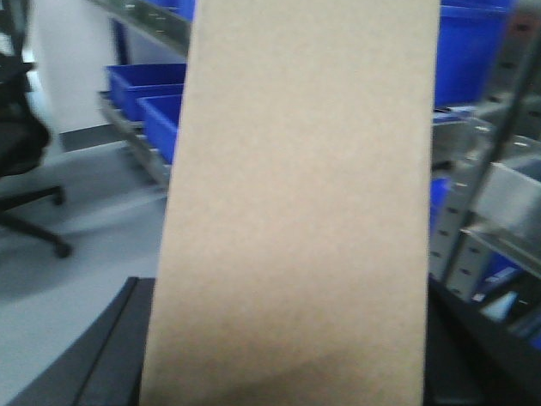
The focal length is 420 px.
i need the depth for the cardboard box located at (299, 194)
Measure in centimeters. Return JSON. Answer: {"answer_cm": 8.0}
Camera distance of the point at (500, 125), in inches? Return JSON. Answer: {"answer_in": 22.5}
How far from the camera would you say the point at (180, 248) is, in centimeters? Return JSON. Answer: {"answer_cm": 7.8}
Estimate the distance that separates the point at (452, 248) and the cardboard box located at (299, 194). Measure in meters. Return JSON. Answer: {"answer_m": 0.695}
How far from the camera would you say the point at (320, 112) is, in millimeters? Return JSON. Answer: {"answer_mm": 81}
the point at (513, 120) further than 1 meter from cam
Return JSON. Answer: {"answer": false}
